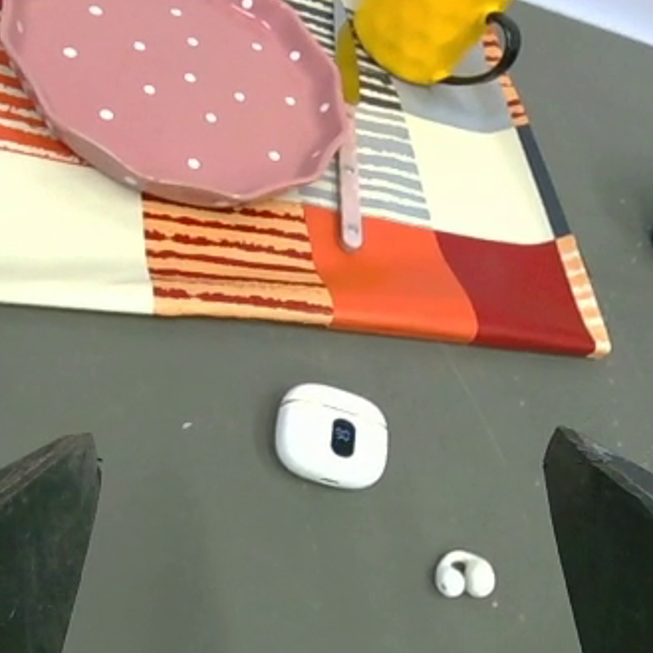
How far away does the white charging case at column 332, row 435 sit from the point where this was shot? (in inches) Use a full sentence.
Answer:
Looking through the camera, the white charging case at column 332, row 435 is about 13.6 in away.
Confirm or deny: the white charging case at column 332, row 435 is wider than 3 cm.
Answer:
Yep.
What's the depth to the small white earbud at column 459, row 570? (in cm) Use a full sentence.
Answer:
Relative to the camera, the small white earbud at column 459, row 570 sits at a depth of 36.6 cm.
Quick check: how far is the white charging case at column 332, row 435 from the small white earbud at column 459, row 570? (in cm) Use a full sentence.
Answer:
The white charging case at column 332, row 435 and the small white earbud at column 459, row 570 are 9.2 cm apart.
